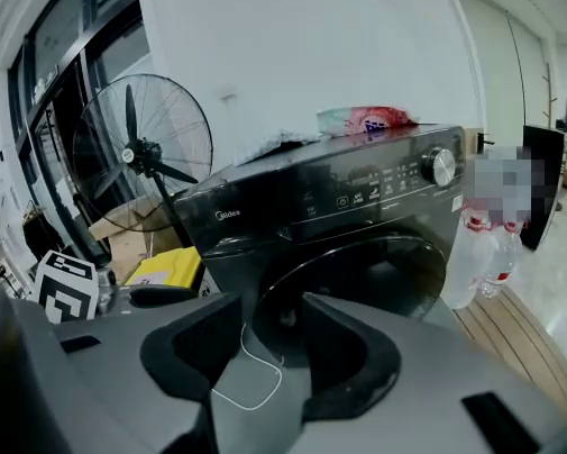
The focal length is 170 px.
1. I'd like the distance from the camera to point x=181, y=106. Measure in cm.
Looks like 56.4 cm.
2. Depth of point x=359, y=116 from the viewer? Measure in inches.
I'd estimate 13.5 in.
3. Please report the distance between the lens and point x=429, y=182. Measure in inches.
9.4 in, roughly.
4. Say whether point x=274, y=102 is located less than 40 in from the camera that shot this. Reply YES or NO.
YES.
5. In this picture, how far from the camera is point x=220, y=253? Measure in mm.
It's roughly 311 mm from the lens.
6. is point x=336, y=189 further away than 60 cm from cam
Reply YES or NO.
NO.
